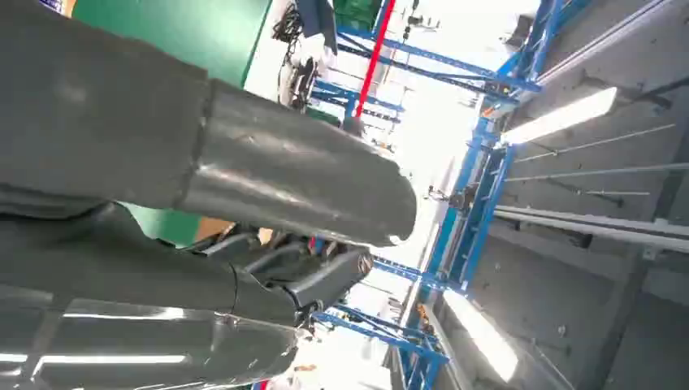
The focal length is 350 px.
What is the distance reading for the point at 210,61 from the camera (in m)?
0.649

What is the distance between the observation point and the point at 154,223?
0.637m

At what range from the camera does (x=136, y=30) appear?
45.0cm
